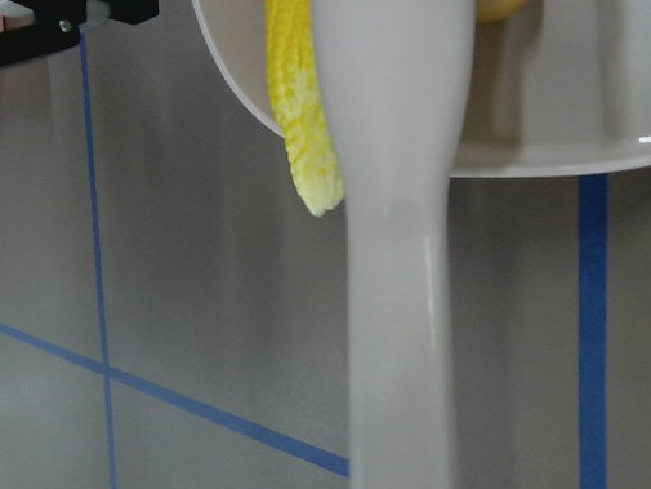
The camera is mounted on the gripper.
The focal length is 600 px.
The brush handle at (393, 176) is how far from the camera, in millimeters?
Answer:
126 millimeters
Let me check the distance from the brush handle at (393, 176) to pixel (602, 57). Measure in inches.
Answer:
5 inches
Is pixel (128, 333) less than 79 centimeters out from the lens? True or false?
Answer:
true
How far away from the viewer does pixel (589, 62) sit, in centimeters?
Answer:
20 centimeters
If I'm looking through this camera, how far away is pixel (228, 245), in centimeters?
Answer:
36 centimeters
